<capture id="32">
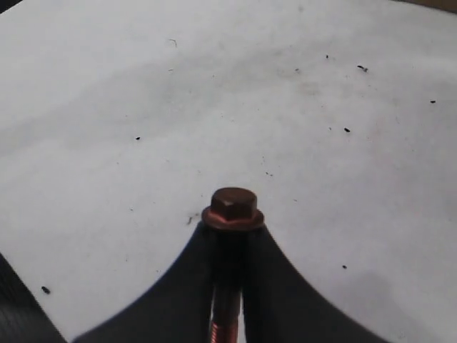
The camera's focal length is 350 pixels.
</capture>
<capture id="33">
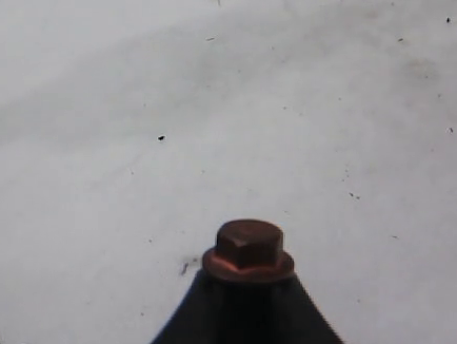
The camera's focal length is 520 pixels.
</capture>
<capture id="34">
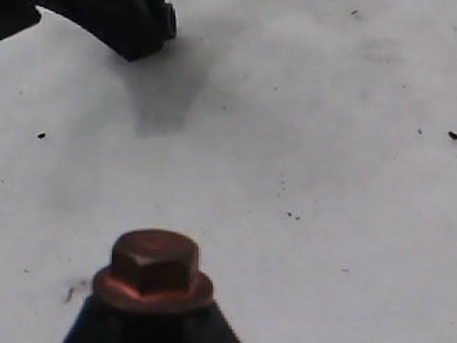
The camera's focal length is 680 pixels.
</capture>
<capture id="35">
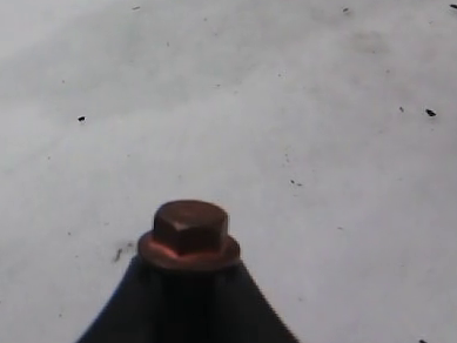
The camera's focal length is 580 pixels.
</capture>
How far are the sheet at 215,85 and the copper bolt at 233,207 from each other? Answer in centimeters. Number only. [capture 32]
24.8

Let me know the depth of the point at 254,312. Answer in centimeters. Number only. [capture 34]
23.4

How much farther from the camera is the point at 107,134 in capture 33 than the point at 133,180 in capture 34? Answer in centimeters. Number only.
5.5

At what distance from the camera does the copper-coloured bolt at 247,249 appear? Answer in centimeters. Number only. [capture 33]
10.4

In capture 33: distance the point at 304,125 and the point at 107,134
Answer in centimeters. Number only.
13.2

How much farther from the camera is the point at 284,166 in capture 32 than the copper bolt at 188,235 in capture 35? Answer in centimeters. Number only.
15.3

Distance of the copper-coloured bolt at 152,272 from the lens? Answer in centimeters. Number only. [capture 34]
10.1

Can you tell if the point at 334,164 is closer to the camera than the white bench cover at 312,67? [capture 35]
yes

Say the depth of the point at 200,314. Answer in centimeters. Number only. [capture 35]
10.4

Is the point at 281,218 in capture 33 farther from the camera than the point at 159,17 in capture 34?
no

